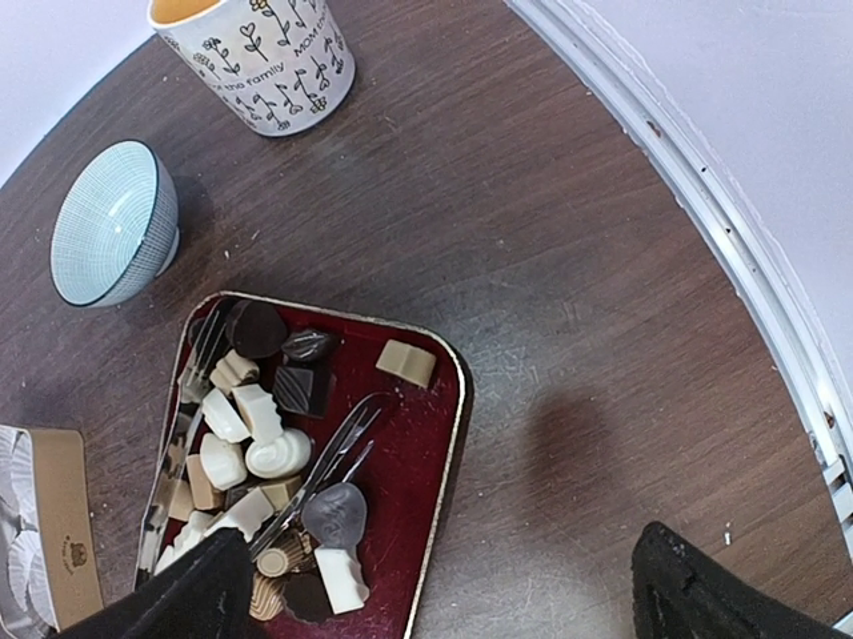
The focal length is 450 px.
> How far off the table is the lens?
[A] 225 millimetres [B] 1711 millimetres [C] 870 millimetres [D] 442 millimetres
A
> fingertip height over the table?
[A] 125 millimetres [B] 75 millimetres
A
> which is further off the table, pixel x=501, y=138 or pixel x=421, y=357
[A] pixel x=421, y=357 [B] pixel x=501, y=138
A
